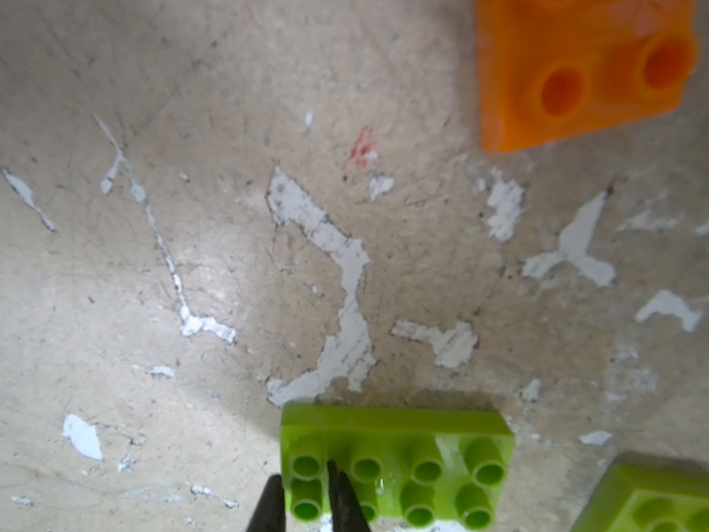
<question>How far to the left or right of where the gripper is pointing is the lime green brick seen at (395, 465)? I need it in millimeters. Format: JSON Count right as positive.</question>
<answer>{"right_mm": 25}</answer>
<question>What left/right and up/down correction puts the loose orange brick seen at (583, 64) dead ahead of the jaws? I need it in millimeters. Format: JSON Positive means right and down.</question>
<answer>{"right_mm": 47, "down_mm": -95}</answer>
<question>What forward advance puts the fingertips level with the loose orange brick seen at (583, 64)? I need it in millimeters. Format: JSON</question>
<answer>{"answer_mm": 7}</answer>
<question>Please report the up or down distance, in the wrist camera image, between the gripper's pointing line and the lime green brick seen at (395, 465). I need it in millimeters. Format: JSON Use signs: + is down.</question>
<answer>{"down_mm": -7}</answer>
